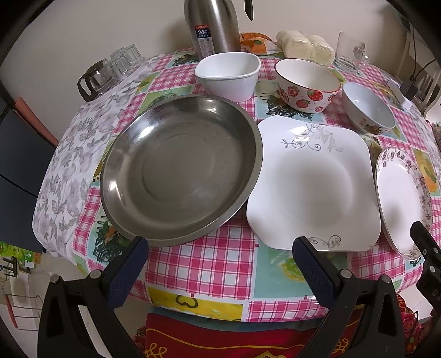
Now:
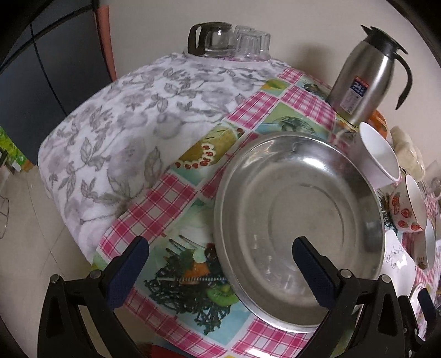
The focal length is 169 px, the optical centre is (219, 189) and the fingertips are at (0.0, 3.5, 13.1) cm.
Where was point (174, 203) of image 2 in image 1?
[96, 202]
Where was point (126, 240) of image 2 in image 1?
[81, 235]
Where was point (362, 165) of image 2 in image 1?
[213, 90]
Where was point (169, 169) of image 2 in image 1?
[90, 185]
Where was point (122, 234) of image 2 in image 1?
[79, 234]
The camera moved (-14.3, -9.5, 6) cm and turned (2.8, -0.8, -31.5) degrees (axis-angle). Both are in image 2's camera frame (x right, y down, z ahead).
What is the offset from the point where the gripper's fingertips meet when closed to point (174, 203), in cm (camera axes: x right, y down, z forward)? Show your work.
Same point in image 1: (96, 202)
Lens distortion: too large to triangulate
Depth ≈ 17.8 cm
Right of the camera ≈ -4.9 cm
Down from the camera ≈ 1.5 cm
Offset = (right, down, depth) − fingertips = (-4.9, 1.5, 17.8) − (0.0, 3.5, 13.1) = (-4.9, -2.0, 4.7) cm
Between the fingers? no
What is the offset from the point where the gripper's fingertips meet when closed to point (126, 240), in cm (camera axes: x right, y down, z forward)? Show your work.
Same point in image 1: (81, 235)
Lens distortion: too large to triangulate
Depth ≈ 14.5 cm
Right of the camera ≈ -9.3 cm
Down from the camera ≈ 5.1 cm
Offset = (right, down, depth) − fingertips = (-9.3, 5.1, 14.5) − (0.0, 3.5, 13.1) = (-9.3, 1.6, 1.4) cm
Between the fingers? no
